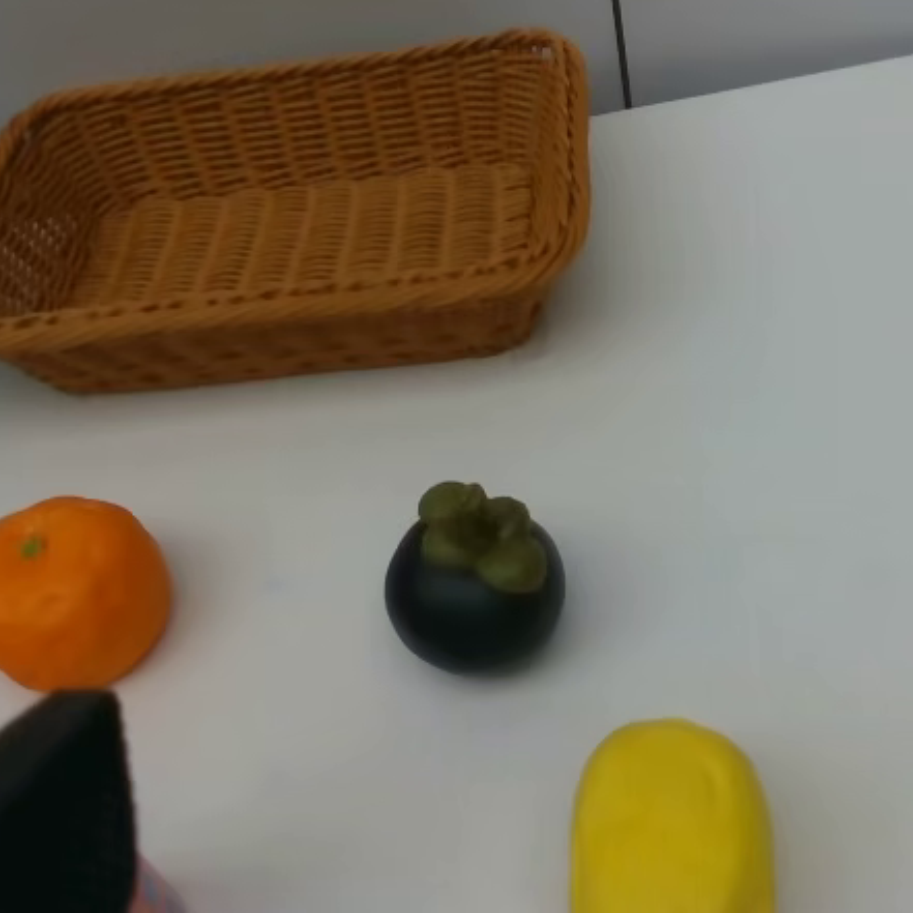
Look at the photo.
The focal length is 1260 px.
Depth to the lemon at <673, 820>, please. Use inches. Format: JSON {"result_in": 13.1}
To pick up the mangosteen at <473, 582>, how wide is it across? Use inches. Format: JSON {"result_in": 2.3}
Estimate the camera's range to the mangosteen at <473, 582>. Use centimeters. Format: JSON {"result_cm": 41.1}
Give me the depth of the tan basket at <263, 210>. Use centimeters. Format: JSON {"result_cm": 67.8}
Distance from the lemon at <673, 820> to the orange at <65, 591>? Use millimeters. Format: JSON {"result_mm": 230}
